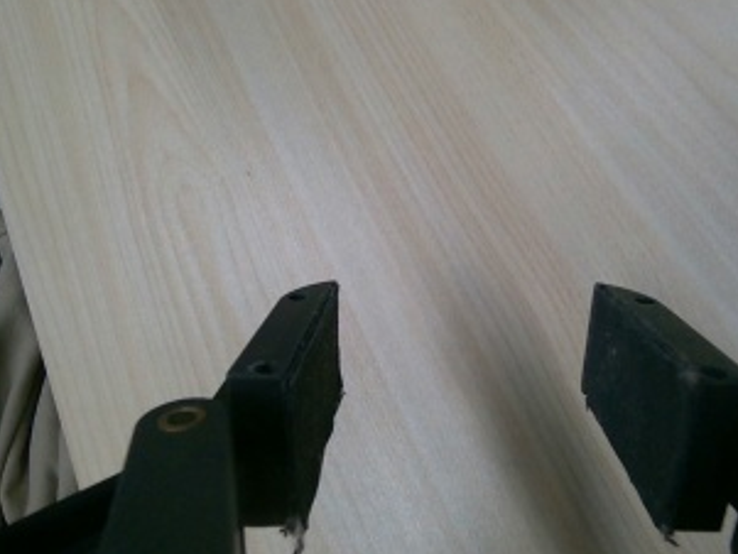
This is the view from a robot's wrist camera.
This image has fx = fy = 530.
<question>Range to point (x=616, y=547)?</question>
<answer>Approx. 12.2 cm.</answer>
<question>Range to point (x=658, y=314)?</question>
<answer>Approx. 8.0 cm.</answer>
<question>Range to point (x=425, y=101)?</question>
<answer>Approx. 16.1 cm.</answer>
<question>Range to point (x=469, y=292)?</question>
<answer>Approx. 14.6 cm.</answer>
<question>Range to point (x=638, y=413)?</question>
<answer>Approx. 7.7 cm.</answer>
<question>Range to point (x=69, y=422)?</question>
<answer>Approx. 18.2 cm.</answer>
